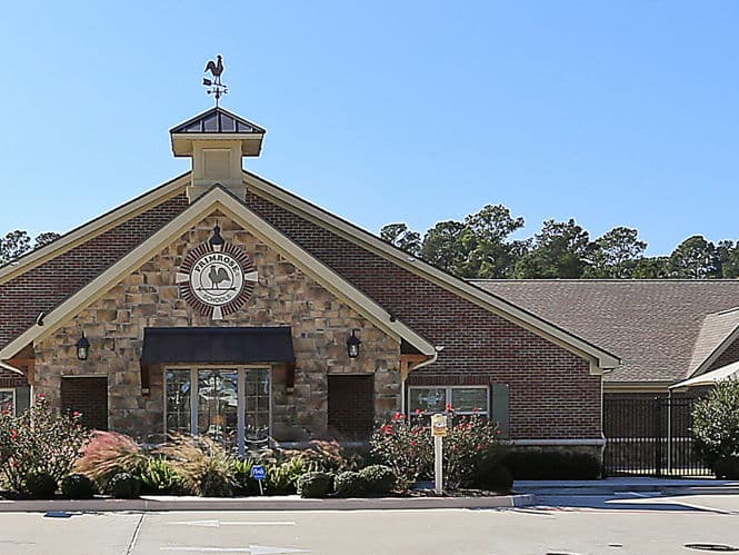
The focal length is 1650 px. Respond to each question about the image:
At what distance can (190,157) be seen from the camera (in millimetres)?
30574

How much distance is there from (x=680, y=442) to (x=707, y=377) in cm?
204

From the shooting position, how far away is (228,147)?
29.8 meters

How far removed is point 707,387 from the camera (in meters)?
34.4

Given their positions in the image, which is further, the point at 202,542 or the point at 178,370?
the point at 178,370

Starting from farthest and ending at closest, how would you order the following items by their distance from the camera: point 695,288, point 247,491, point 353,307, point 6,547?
point 695,288 > point 353,307 > point 247,491 > point 6,547

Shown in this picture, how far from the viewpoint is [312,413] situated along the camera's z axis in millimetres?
25273

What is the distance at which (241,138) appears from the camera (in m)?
29.6

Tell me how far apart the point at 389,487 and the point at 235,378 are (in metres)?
5.48

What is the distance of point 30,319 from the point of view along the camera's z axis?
27.3 meters

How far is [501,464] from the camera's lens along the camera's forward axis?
2411 cm

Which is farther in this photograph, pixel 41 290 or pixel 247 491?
pixel 41 290

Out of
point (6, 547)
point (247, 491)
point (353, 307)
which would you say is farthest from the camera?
point (353, 307)

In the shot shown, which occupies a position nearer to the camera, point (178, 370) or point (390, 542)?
point (390, 542)

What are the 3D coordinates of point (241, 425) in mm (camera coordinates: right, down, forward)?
(-1930, 2225, 24786)

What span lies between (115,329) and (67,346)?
0.77m

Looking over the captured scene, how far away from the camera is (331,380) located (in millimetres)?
26911

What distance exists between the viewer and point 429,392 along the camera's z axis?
28.5 m

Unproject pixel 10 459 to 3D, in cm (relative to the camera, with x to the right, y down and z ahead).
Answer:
(-446, 227, 2024)

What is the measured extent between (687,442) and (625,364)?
596cm

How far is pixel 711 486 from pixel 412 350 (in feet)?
16.2

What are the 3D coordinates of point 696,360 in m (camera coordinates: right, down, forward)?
(6.87, 1.76, 35.73)

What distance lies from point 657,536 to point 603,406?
45.4 feet
